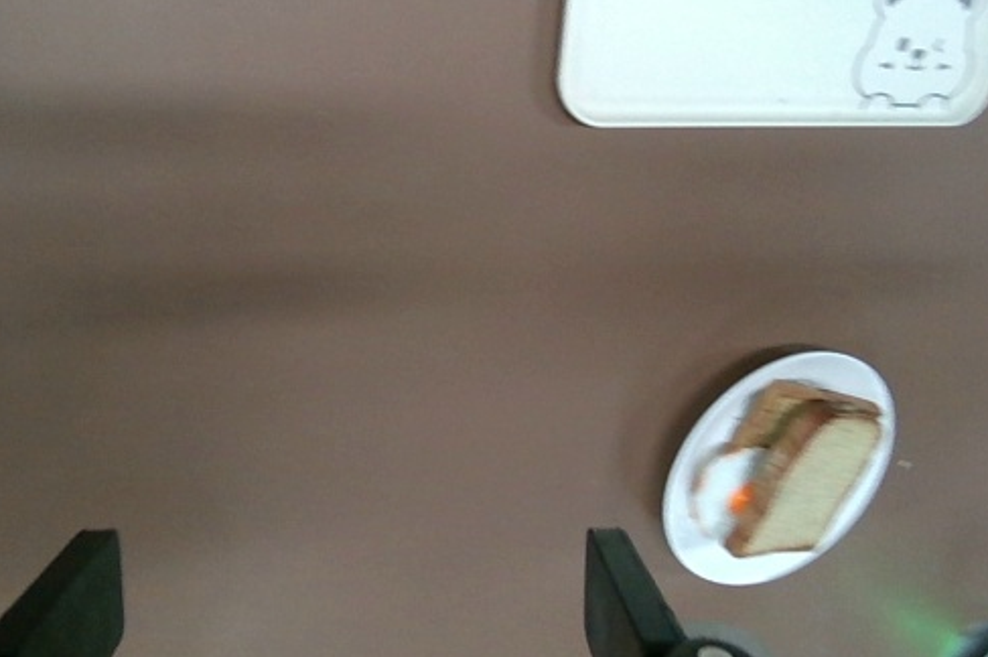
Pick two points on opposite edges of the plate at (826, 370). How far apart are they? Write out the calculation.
Physical size ≈ 22.3 cm
Opposite edges: (684, 564), (874, 373)
Size in pixels = sqrt((874 - 684)^2 + (564 - 373)^2) = 269 px
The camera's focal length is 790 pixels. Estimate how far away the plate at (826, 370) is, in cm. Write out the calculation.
Depth = focal length * physical size / size in pixels = 790 * 22.3 / 269 = 65.5 cm
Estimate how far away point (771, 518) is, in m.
0.614
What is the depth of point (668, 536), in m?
0.630
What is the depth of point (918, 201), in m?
0.642
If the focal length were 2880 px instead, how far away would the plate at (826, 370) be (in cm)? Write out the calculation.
Depth = focal length * physical size / size in pixels = 2880 * 22.3 / 269 = 238.8 cm
